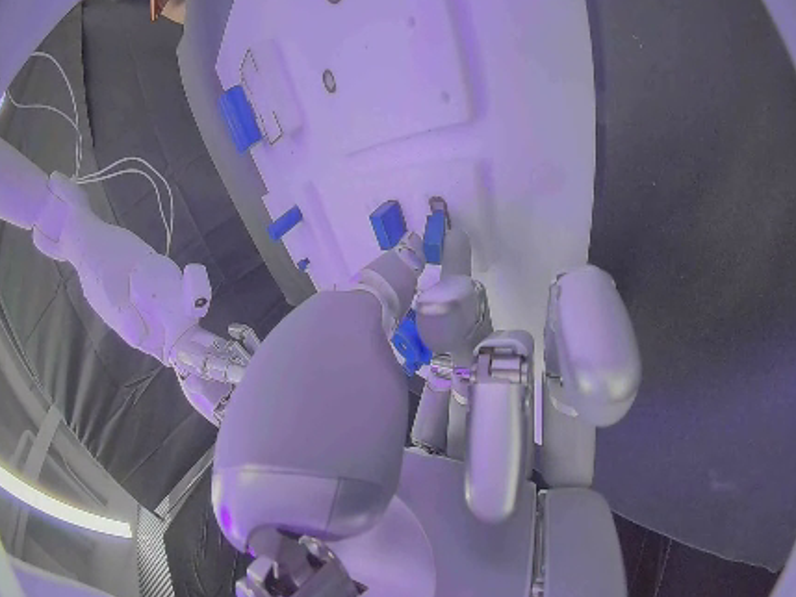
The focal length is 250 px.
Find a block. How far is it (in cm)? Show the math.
Location: (386, 225)
Endpoints: (373, 231), (406, 218)
Apparent span = sqrt((406 - 373)**2 + (231 - 218)**2) = 35 px
Real span ~ 2.2 cm
Depth = focal length * real span / apparent span = 250 * 2.2 / 35 = 15.7 cm
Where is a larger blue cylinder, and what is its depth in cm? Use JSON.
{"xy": [240, 117], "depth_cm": 20.7}
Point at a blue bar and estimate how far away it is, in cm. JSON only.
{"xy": [286, 225], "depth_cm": 24.3}
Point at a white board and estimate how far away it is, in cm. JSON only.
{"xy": [436, 86], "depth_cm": 9.3}
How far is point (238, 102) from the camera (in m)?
0.20
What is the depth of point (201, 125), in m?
0.42
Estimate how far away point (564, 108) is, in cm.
7.1
